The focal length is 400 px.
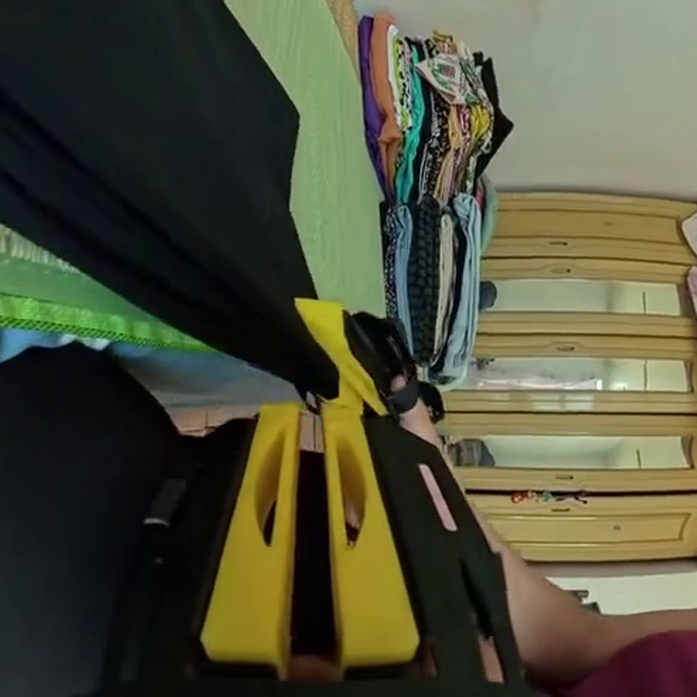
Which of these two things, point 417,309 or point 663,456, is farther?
point 663,456

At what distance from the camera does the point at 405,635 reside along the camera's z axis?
5.7 cm

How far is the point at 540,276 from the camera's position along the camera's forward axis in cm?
210.1

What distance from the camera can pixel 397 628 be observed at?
5.8 cm

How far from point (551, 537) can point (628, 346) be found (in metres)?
1.168

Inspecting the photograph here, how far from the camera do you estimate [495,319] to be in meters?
2.210

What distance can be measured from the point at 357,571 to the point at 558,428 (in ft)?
7.690

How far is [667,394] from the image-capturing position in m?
1.875

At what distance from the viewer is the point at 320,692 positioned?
0.042 meters

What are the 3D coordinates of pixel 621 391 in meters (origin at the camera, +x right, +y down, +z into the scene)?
(1.552, 0.178, 1.970)

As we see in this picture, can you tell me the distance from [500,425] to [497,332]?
1.729ft

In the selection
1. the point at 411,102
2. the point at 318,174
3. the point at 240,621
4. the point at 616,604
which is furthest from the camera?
the point at 616,604

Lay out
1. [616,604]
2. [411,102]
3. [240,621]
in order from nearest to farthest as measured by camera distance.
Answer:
[240,621], [411,102], [616,604]

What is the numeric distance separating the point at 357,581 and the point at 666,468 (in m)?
2.593

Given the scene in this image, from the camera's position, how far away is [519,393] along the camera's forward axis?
7.055ft

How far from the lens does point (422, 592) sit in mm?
64

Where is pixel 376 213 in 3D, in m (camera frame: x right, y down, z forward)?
(0.082, -0.389, 1.125)

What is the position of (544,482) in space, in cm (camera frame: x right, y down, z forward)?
(110.6, 69.5, 198.0)

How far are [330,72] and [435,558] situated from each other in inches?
35.77

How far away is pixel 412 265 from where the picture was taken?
1129mm

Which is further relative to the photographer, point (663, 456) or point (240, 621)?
point (663, 456)

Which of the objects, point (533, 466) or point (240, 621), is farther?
point (533, 466)

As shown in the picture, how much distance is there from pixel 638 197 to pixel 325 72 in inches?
86.10
